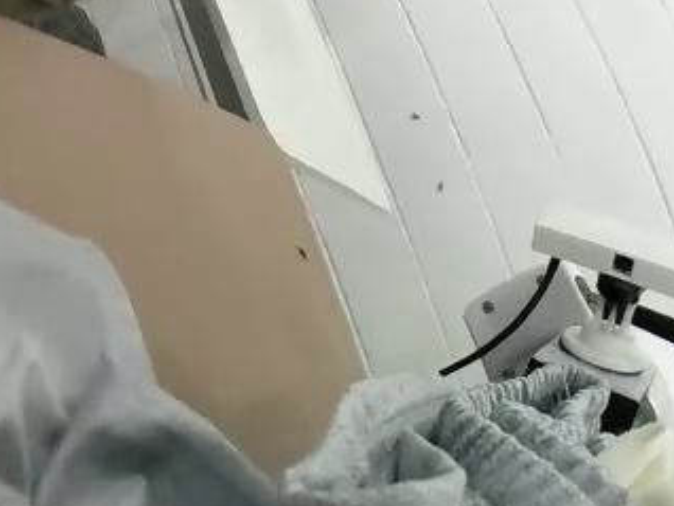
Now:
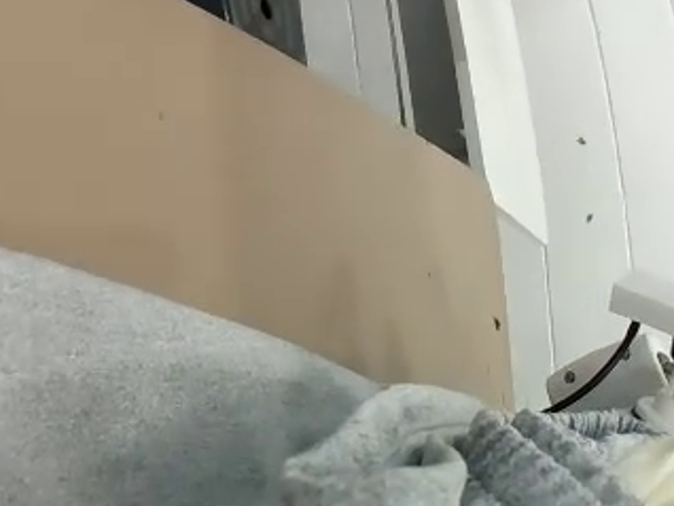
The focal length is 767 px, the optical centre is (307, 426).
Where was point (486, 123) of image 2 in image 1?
[261, 84]
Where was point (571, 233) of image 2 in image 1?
[425, 202]
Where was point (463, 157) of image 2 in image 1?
[243, 118]
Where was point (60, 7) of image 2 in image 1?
out of view
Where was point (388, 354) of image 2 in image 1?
[105, 228]
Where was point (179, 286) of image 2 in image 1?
out of view
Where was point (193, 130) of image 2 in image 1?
out of view
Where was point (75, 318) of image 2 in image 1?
out of view
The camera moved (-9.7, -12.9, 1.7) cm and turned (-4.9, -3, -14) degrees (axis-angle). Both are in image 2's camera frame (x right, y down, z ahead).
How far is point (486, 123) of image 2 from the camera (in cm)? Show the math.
In image 1: (261, 84)
Lens distortion: too large to triangulate
Estimated depth ≈ 75.2 cm
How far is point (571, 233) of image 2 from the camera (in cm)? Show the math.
In image 1: (425, 202)
Lens distortion: too large to triangulate
Estimated depth ≈ 156.1 cm
